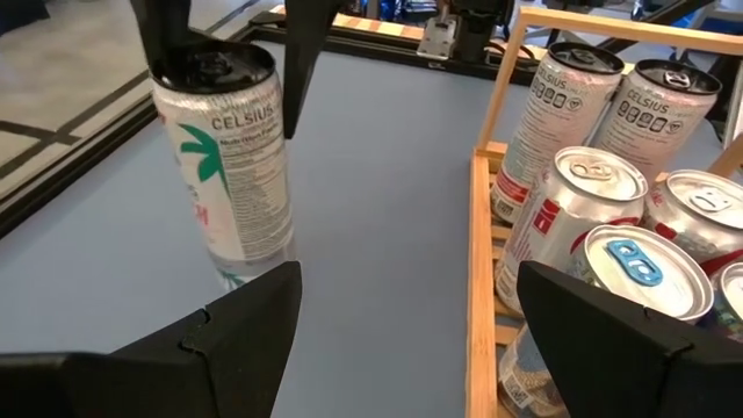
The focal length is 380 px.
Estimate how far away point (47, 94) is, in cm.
201.7
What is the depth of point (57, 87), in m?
2.071
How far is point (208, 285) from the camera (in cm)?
30.0
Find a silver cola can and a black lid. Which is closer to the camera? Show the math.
Silver cola can: at (589, 191), depth ~ 21.8 cm
Black lid: at (584, 57), depth ~ 28.4 cm
Comparison: 21.8 < 28.4
Closer: silver cola can
